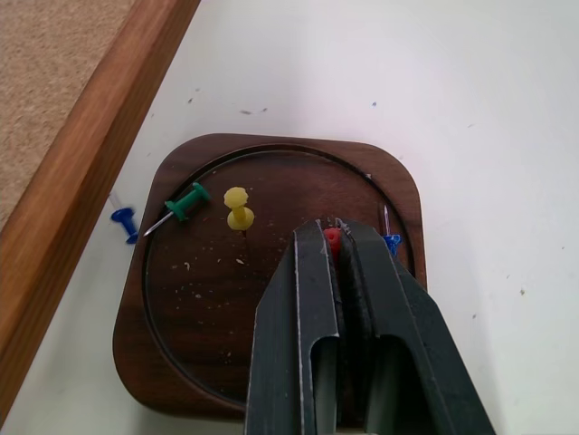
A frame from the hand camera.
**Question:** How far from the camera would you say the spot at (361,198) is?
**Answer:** 4.9 inches

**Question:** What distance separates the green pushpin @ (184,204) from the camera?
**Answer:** 4.7 inches

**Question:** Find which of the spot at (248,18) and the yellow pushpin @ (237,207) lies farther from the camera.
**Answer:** the spot at (248,18)

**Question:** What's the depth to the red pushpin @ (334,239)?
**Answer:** 3.4 inches

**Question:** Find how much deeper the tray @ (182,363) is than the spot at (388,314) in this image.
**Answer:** 1.6 inches

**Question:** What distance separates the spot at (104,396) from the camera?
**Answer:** 4.1 inches

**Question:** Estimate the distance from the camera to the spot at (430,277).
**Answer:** 4.8 inches

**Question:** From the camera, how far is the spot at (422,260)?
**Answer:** 4.6 inches

